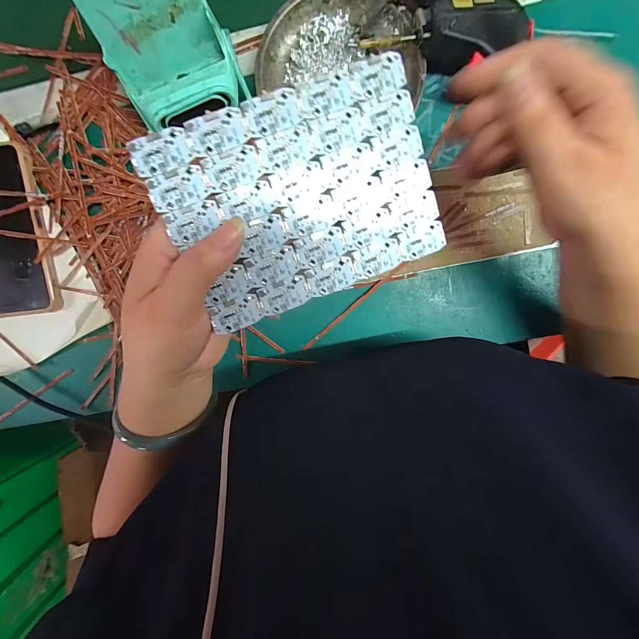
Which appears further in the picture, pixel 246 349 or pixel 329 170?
pixel 246 349

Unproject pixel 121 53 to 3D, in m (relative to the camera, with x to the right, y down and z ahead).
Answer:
(-0.154, -0.206, 0.242)

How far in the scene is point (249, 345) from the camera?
32.2cm

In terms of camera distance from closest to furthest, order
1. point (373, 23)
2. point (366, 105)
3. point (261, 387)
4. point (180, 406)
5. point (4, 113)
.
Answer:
point (366, 105) < point (180, 406) < point (261, 387) < point (373, 23) < point (4, 113)

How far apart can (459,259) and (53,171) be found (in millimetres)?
405

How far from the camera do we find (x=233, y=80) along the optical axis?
0.26m

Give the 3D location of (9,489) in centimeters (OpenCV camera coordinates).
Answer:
(-53.8, 29.5, 54.2)

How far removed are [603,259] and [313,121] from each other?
0.18m

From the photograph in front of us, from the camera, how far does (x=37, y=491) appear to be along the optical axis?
1.915ft

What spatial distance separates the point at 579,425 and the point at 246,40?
39.5 cm

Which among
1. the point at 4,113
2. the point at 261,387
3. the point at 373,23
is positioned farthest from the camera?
the point at 4,113

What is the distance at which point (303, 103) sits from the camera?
16.1 cm

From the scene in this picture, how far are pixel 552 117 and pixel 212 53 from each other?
0.852 ft

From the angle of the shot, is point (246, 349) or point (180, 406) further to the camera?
point (246, 349)

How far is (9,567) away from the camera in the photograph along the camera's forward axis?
1.764 feet

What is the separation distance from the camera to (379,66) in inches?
6.46

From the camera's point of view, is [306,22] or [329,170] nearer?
[329,170]

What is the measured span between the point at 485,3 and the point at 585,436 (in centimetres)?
32.1

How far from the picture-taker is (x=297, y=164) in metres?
0.17

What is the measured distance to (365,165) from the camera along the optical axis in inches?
6.84

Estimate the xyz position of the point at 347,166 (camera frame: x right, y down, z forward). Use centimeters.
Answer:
(1.6, -8.5, 17.2)

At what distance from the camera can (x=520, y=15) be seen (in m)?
0.26

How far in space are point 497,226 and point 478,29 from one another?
15.4 centimetres
